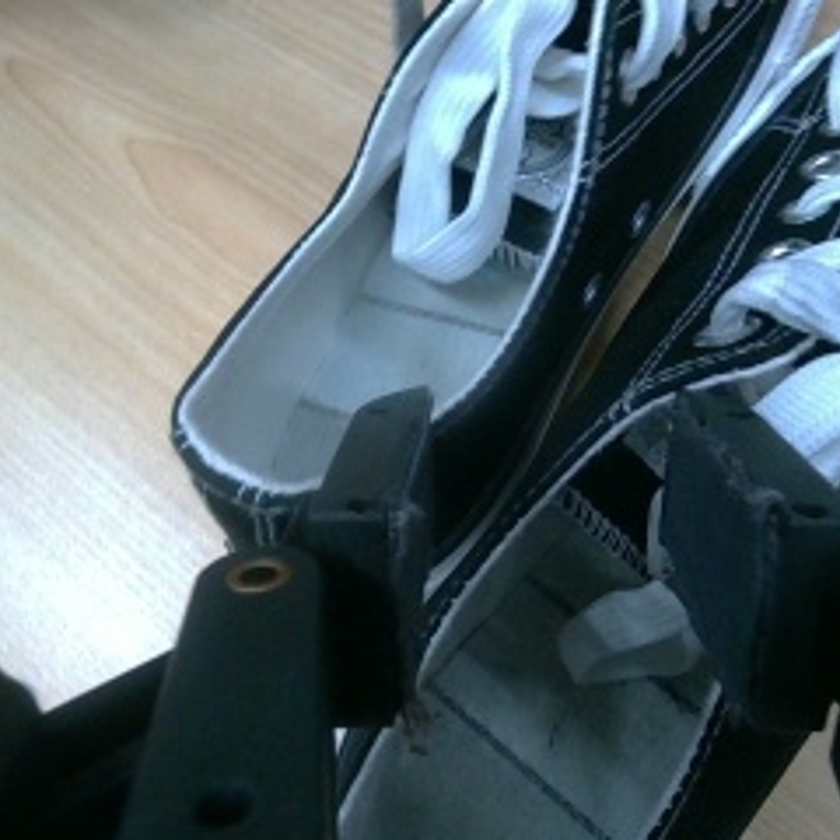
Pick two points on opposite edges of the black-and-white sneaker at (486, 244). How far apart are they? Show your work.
True span ≈ 5.9 cm
Endpoints: (359, 159), (597, 318)
Apparent span = √((597 - 359)² + (318 - 159)²) = 286 px
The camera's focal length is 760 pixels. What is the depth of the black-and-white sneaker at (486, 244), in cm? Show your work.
Distance from the camera = focal length · true span / apparent span = 760 · 5.9 / 286 = 15.7 cm
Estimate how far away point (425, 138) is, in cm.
15.3
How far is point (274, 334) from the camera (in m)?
0.171
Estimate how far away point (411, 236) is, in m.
0.164
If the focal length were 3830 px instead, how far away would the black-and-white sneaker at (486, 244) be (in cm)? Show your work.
Distance from the camera = focal length · true span / apparent span = 3830 · 5.9 / 286 = 79.0 cm
